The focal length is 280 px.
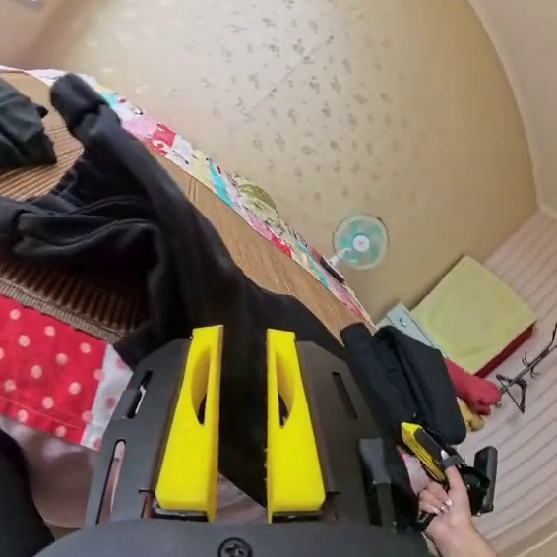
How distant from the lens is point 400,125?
92.12 inches

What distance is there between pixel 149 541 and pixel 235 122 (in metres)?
2.464

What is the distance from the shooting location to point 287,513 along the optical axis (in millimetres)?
51

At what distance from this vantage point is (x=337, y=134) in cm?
230.9

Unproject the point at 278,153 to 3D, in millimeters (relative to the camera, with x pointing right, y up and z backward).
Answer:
(12, 1084, -2307)

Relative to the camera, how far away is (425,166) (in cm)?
259.8

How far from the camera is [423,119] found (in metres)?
2.326

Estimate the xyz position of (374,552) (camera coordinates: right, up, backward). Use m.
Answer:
(0.022, -0.055, -0.037)

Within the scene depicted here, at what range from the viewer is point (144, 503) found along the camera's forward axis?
0.046 meters

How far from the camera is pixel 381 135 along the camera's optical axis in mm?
2372

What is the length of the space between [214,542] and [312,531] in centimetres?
2.1

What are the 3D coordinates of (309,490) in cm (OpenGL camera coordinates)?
(0.9, -5.2, -5.6)

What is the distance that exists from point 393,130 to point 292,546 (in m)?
2.951

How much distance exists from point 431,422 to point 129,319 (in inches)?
36.16

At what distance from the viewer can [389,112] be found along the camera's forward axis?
88.87 inches

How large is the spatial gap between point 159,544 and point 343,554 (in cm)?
3.8

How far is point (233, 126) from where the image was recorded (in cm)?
210.4
